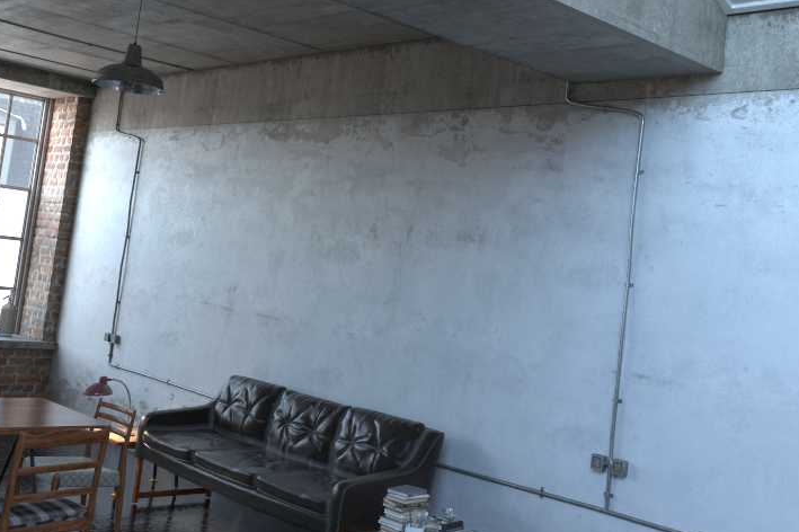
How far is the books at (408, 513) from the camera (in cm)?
608.3
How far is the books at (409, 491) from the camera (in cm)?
609.4
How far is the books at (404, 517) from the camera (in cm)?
607.8
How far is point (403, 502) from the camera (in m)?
6.083
